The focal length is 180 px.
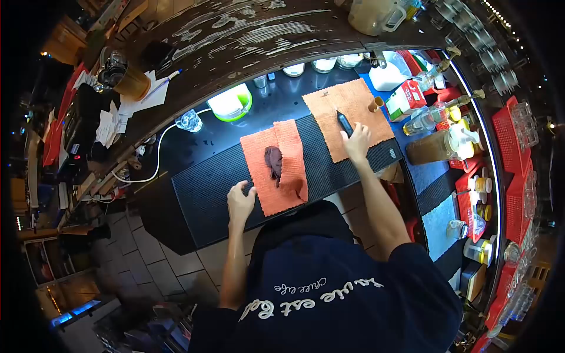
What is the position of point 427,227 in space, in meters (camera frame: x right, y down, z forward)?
(0.651, 0.228, 0.631)

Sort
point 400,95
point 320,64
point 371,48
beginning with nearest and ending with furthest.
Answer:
point 371,48, point 400,95, point 320,64

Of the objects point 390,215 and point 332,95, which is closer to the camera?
point 390,215

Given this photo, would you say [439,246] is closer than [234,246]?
No

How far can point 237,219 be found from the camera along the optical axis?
444mm

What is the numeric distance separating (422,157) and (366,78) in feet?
1.361

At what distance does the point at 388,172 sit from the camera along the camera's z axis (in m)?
0.848

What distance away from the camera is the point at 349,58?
606 millimetres

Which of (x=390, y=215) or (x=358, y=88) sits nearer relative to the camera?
(x=390, y=215)

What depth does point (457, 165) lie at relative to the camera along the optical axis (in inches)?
23.29

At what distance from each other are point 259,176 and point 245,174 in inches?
1.93

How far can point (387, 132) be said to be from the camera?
0.635m

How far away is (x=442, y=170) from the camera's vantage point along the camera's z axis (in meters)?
0.648

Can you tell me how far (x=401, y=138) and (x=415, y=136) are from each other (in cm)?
9.6

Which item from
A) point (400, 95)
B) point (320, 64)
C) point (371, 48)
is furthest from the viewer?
point (320, 64)

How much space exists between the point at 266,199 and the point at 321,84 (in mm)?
582

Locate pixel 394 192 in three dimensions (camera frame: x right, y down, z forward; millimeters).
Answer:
(685, 89, 1018)

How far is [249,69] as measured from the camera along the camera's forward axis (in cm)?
32.0

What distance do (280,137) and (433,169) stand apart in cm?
71.4

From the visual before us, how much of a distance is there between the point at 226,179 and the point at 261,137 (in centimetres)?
20.0

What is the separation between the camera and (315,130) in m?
0.643

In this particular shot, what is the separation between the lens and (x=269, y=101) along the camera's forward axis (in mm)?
659

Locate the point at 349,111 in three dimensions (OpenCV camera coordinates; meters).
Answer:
(0.242, -0.262, 0.647)
